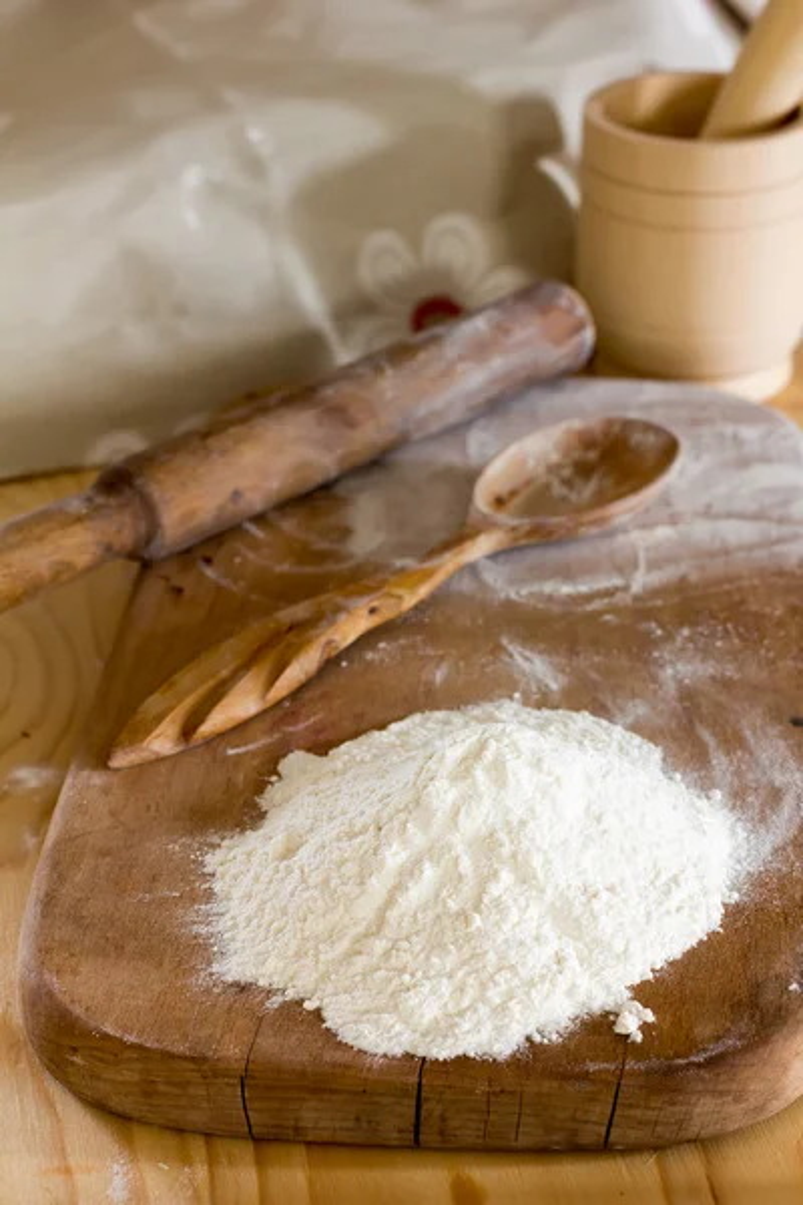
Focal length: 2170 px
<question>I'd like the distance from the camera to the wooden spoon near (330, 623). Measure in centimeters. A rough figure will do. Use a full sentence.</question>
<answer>The depth of the wooden spoon near (330, 623) is 74 centimeters.</answer>
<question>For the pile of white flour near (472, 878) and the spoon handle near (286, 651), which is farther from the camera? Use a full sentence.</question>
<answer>Between the pile of white flour near (472, 878) and the spoon handle near (286, 651), the one lying at greater depth is the spoon handle.</answer>
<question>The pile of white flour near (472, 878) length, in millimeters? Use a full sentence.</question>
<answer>From one end to the other, the pile of white flour near (472, 878) is roughly 158 millimeters.</answer>
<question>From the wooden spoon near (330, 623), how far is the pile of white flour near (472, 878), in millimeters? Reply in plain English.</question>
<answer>Straight-line distance, the wooden spoon near (330, 623) to the pile of white flour near (472, 878): 135 millimeters.</answer>
